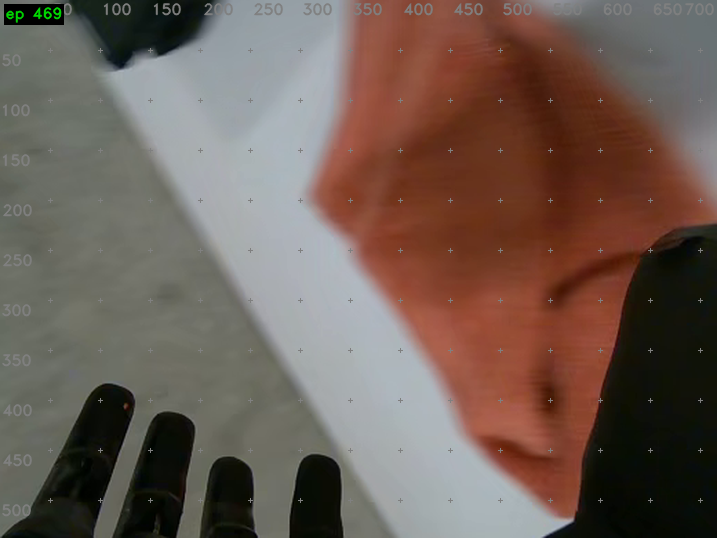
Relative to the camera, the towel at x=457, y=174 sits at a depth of 0.299 meters.
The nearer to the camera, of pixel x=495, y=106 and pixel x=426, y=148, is pixel x=495, y=106.
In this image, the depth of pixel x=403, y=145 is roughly 0.313 meters.
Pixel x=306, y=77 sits 0.347 meters from the camera.
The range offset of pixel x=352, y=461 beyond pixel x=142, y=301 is 0.100 meters.
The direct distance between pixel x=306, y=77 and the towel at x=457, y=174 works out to 0.122 meters.
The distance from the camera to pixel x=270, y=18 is 0.340 meters.
